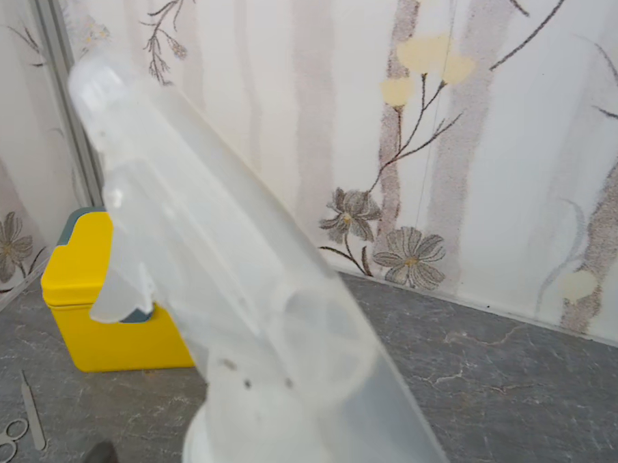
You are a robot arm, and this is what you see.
Seen from the camera, the spot at x=453, y=376 lies at a depth of 24.4 inches.
The picture puts the spot at x=266, y=60 at a depth of 25.1 inches.
The z-distance from the camera to the spot at x=582, y=309 is 27.4 inches.
From the viewpoint of this photo, the spot at x=524, y=419 is 23.1 inches away.
From where the picture was taken, the spot at x=85, y=197 is about 33.3 inches away.
Relative to the camera, the spot at x=467, y=1 sits at a depth of 21.3 inches.
The spot at x=596, y=84 appears at a camera distance of 21.8 inches.
The segment joining the spot at x=467, y=1 and the spot at x=582, y=309 has a length of 16.0 inches.
